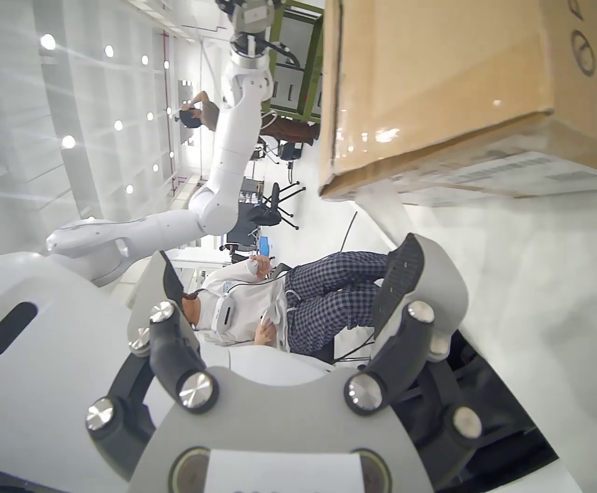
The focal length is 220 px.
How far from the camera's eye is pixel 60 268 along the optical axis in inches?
12.20

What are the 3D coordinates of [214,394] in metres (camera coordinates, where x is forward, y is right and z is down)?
(0.054, -0.017, 0.038)

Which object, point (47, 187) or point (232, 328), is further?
point (47, 187)

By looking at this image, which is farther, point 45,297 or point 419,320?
point 45,297

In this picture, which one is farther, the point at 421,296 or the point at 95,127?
the point at 95,127

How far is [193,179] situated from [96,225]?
6408mm

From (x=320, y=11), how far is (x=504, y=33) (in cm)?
172.2

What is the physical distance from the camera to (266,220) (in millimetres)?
3253

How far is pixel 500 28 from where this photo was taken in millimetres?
75

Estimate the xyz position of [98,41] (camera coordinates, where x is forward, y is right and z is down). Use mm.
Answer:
(3782, -3452, -3684)

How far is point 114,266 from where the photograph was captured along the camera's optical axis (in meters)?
0.453

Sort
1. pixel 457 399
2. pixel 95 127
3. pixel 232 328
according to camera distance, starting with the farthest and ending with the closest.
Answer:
pixel 95 127
pixel 232 328
pixel 457 399

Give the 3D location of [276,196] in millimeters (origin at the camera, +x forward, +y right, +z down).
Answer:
(3100, -143, -587)

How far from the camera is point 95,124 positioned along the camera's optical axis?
4100 millimetres

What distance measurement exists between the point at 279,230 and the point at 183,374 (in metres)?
4.209

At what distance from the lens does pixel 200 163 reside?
608.6 centimetres

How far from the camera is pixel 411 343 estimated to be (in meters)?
0.064

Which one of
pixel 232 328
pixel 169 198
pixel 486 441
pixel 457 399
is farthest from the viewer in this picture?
pixel 169 198

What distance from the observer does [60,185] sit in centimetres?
365.8

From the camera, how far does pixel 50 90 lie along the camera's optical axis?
3194 mm

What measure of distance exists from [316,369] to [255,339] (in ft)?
2.227

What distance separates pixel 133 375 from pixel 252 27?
1.618 feet

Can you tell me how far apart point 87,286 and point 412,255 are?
419 mm
